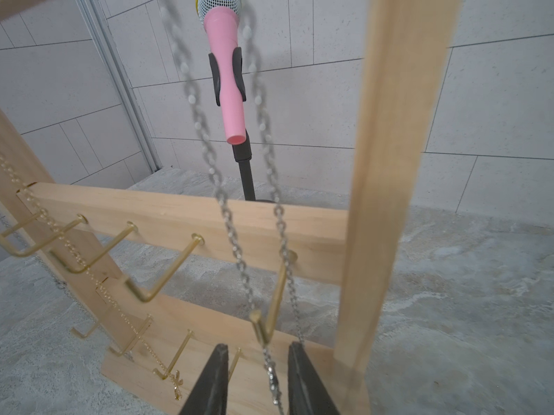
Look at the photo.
Prompt: Under 200 millimeters from my fingertips to the glossy pink microphone @ x=228, y=71? Return JSON.
Response: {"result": false}

